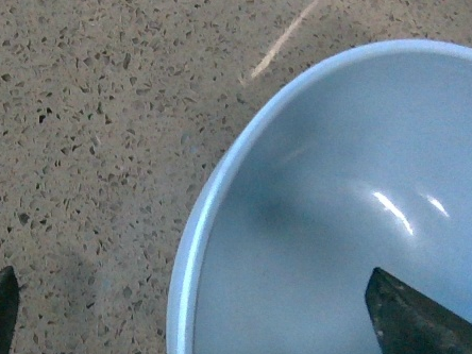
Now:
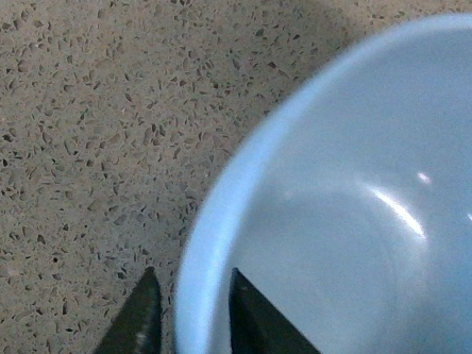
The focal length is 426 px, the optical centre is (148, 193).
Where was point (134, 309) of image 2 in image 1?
on the gripper
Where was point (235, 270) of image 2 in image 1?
on the gripper
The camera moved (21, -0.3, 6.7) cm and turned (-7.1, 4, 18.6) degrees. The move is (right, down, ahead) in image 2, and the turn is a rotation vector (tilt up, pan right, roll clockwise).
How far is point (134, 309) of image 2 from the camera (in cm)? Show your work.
Same point in image 1: it moves with the camera, so can't triangulate
Depth by eye ≈ 8.0 cm
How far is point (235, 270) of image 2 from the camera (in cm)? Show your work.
Same point in image 1: it moves with the camera, so can't triangulate
Depth by eye ≈ 9.9 cm
